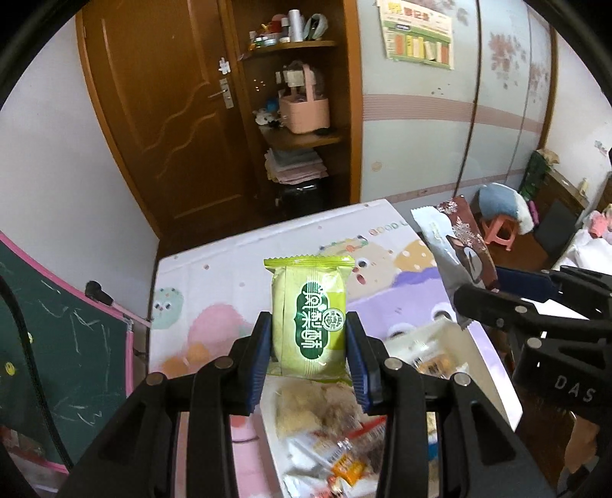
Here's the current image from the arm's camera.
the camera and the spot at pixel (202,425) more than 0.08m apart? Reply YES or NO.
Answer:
NO
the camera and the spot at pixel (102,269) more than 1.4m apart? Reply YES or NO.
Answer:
NO
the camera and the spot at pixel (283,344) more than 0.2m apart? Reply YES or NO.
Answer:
NO
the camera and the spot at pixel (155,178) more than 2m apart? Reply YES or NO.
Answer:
NO
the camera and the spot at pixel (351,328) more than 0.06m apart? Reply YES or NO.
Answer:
YES
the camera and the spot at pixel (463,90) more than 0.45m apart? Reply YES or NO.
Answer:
YES
